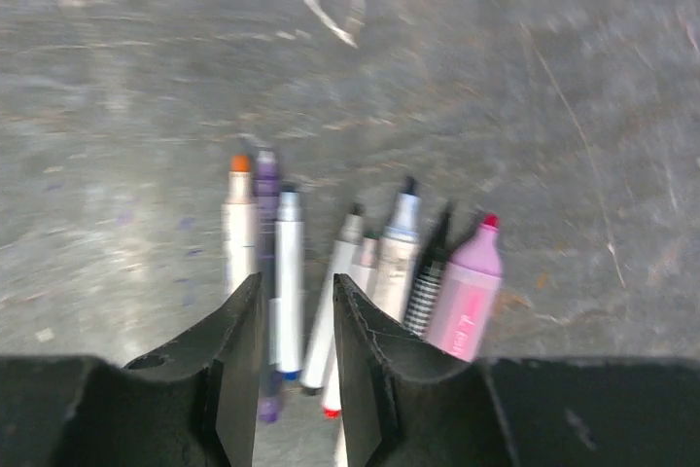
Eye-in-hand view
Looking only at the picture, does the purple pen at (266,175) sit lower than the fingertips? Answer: no
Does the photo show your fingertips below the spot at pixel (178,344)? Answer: no
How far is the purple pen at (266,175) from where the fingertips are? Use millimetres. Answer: approximately 55 mm
